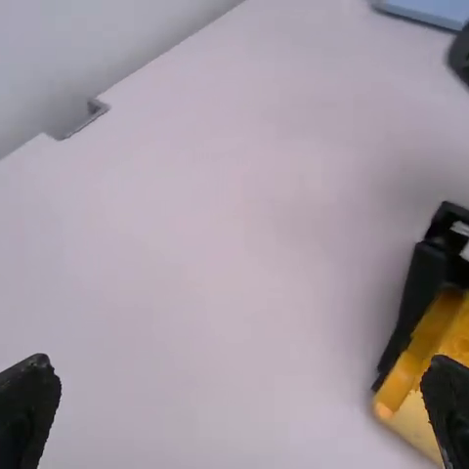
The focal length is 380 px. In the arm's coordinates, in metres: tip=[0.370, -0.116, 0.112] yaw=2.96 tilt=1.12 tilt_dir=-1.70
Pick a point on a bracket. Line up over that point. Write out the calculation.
Bracket: pixel (80, 118)
Going straight down, the gripper lands at: (266, 460)
Gap right in the picture ≈ -0.179 m
Gap up in the picture ≈ 0.318 m
Picture right, in the arm's axes = (cos(yaw), sin(yaw)) = (cos(2.96), sin(2.96)) = (-0.984, 0.181)
Picture up, in the arm's axes = (-sin(yaw), cos(yaw)) = (-0.181, -0.984)
Move = gap right · picture right + gap up · picture up = -0.179 · (-0.984, 0.181) + 0.318 · (-0.181, -0.984) = (0.119, -0.345) m
New position = tip + move = (0.370, -0.116) + (0.119, -0.345) = (0.489, -0.461) m
Length of the move = √(0.119² + (-0.345)²) = 0.365 m
Already lined up (within 0.02 m)? 0.365 ≥ 0.02, so no
